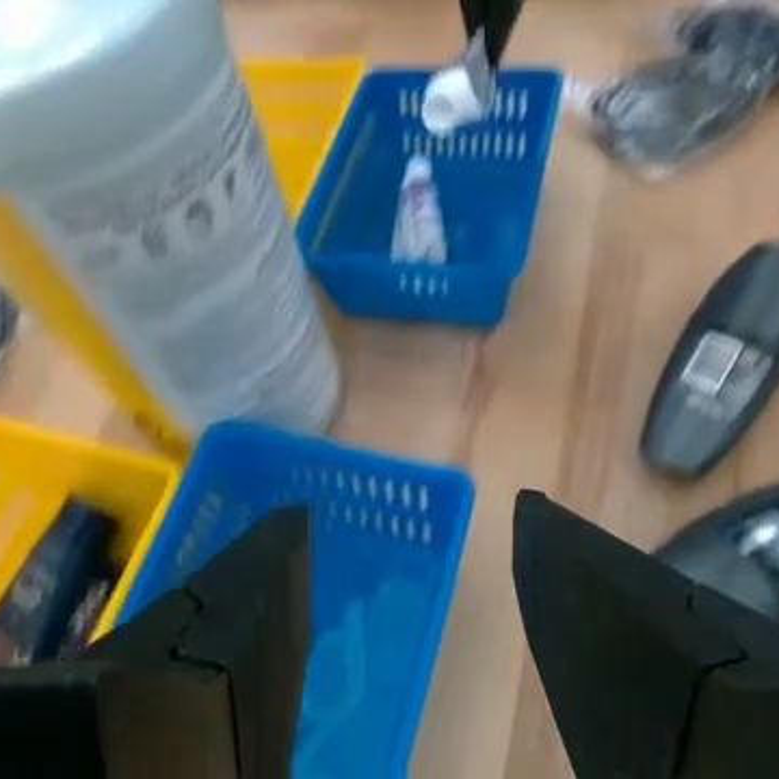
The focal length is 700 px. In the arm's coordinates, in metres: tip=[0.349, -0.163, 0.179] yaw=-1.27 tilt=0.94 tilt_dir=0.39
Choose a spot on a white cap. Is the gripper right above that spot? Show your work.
White cap: at (451, 109)
Where the gripper would land: (431, 692)
Offset right in the image ≈ 0.026 m
Offset up in the image ≈ 0.230 m
Image right, in the arm's axes = (cos(yaw), sin(yaw)) = (cos(-1.27), sin(-1.27)) = (0.296, -0.955)
Image up, in the arm's axes = (-sin(yaw), cos(yaw)) = (0.955, 0.296)
Move = offset right × image right + offset up × image up = 0.026 × (0.296, -0.955) + 0.230 × (0.955, 0.296) = (0.227, 0.043) m
Goal = tip + move = (0.349, -0.163) + (0.227, 0.043) = (0.576, -0.120) m
Length of the move = √(0.227² + 0.043²) = 0.231 m
Lined up (within 0.02 m)? 0.231 ≥ 0.02, so no
